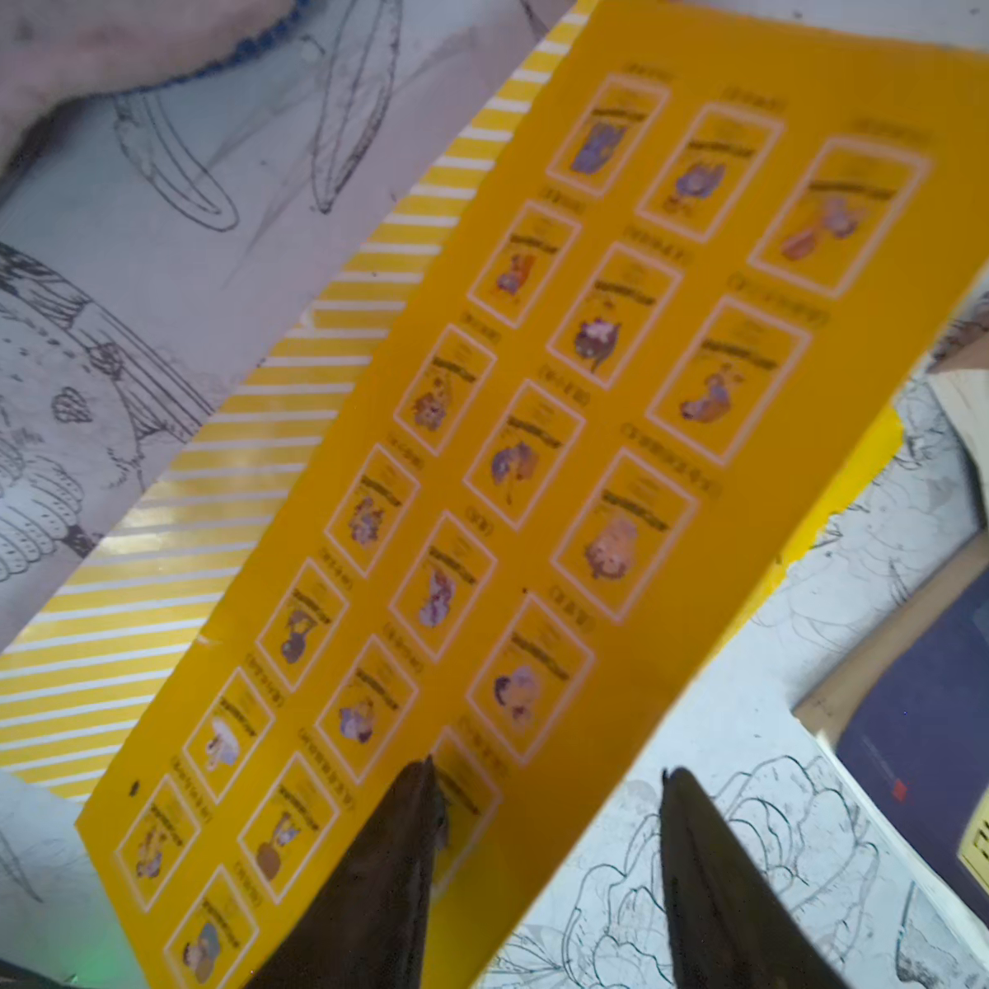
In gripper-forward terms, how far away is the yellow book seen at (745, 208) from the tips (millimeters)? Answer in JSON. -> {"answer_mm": 42}
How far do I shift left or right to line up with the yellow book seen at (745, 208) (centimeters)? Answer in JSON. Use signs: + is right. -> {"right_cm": 3.3}
